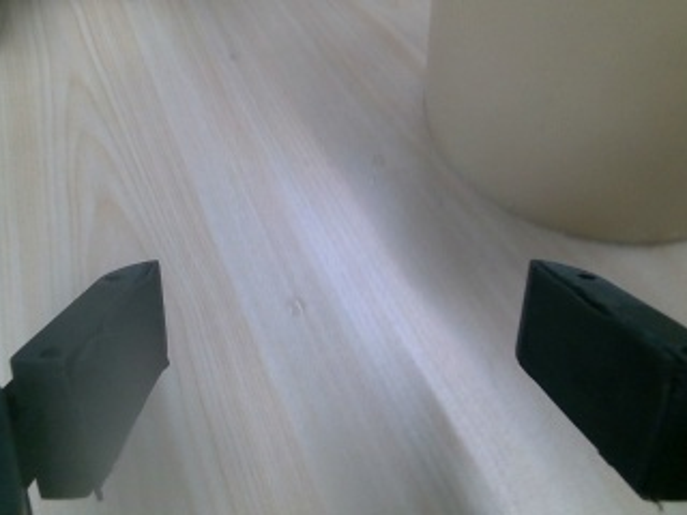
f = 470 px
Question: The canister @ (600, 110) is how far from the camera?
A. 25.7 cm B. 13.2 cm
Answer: B

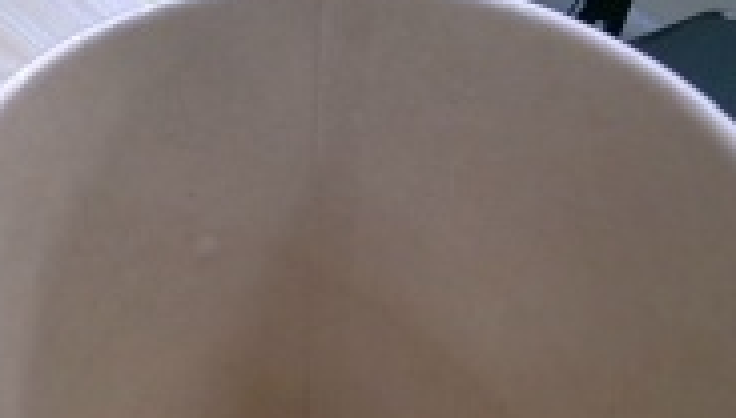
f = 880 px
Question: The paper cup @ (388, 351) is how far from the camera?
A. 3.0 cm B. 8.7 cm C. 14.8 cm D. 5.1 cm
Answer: C

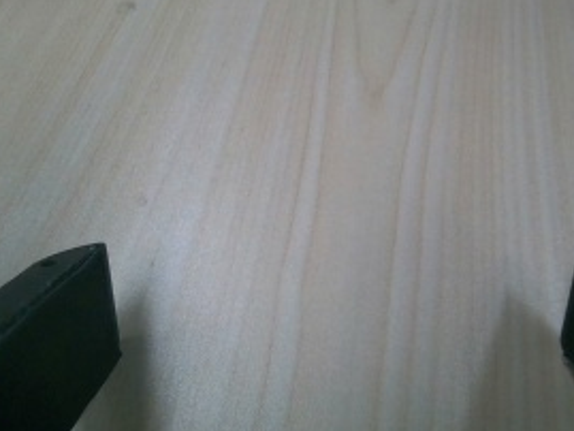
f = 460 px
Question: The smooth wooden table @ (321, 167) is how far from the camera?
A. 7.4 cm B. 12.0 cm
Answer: B

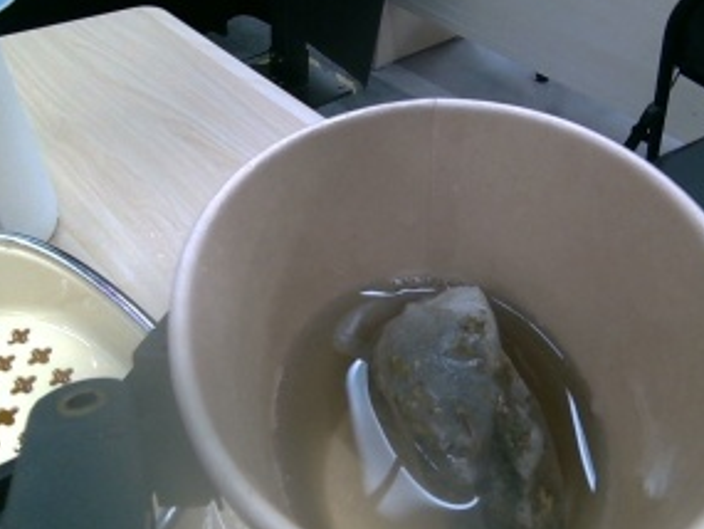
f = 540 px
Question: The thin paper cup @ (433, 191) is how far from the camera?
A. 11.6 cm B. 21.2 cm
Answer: A

